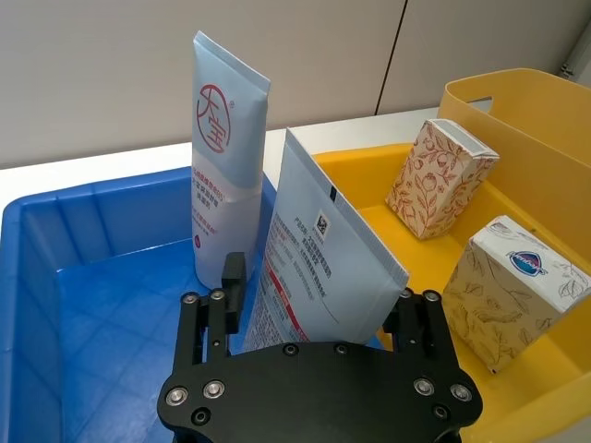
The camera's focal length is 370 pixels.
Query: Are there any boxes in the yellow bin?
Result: Yes, there are two small boxes in the yellow bin.
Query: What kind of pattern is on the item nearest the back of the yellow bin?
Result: It has a reddish floral and leafy pattern on a pale background.
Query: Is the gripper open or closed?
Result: Open, with its fingers apart.
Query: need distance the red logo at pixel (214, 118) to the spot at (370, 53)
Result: Approx. 36.8cm
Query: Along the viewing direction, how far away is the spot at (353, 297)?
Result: Approx. 11.8cm
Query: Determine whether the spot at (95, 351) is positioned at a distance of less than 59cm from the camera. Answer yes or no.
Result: Yes
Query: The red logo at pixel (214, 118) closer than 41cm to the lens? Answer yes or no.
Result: Yes
